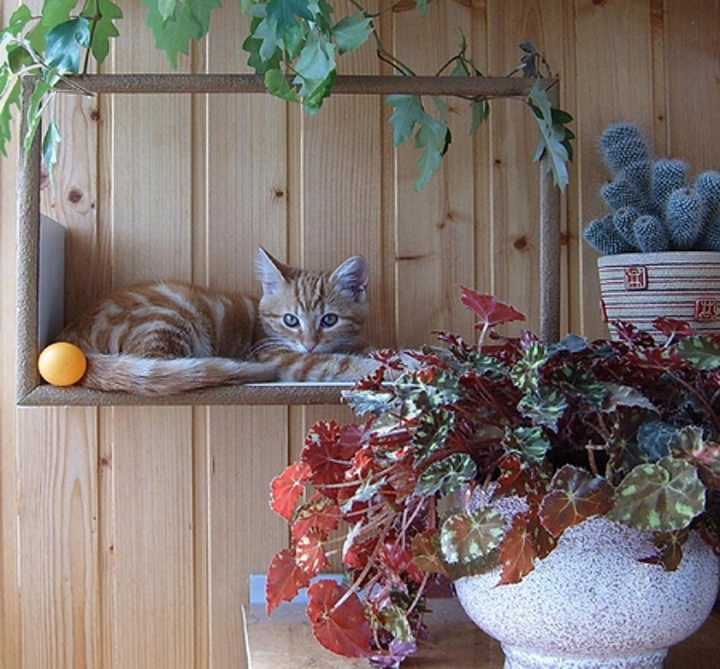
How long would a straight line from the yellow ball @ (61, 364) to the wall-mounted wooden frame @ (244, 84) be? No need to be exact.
Around 26cm, point to point.
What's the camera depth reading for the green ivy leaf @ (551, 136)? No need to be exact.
Close to 105cm.
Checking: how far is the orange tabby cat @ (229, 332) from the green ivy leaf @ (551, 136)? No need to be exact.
I get 34cm.
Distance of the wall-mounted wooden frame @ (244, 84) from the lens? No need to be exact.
Close to 105cm.
